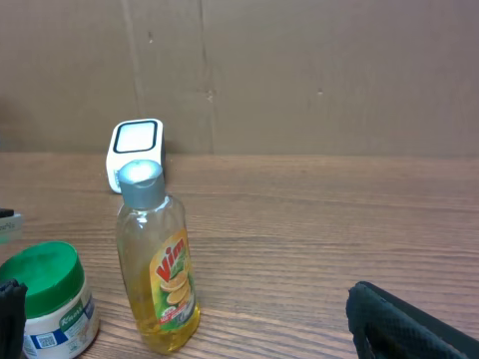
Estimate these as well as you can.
Input: Someone told to hand over the right one of the green-lidded jar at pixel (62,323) and the bottle at pixel (158,273), as seen in this photo, gives the green-lidded jar. Was that wrong?
Output: yes
Input: Which direction, left or right, in the image should the bottle at pixel (158,273) be carried to place it onto the green-lidded jar?
Output: left
